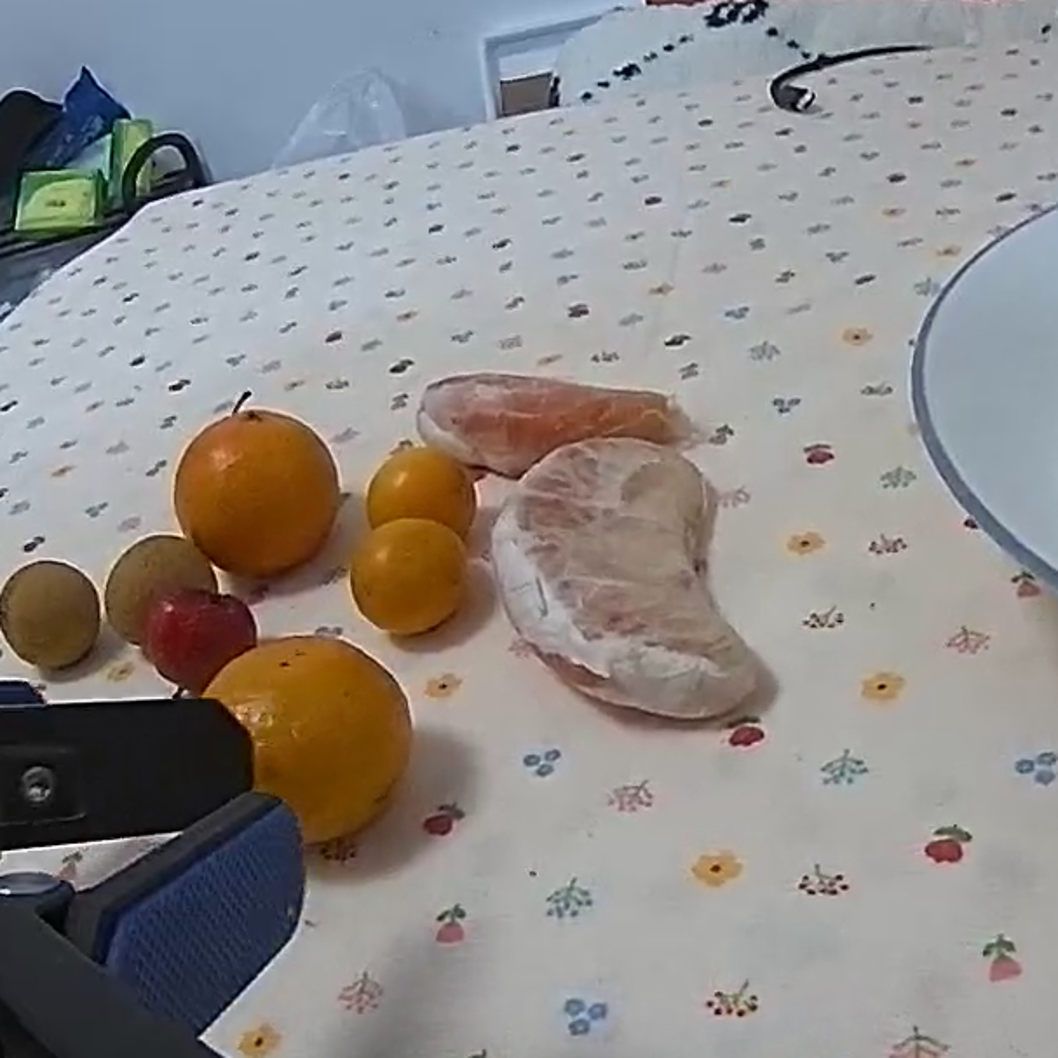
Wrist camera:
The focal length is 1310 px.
Setting something down next to the peeled pomelo segment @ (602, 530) but not between the orange @ (321, 712) and the peeled pomelo segment, which side of the peeled pomelo segment should it go, left or right? right
Suppose a light puff of air blows the peeled pomelo segment slightly toward the camera's left. Do the peeled pomelo segment and the orange @ (321, 712) end up further apart or closer together? closer together
If a waterline drawn on the image rose steadily from its bottom edge, which of the orange @ (321, 712) or the peeled pomelo segment would it reach first? the orange
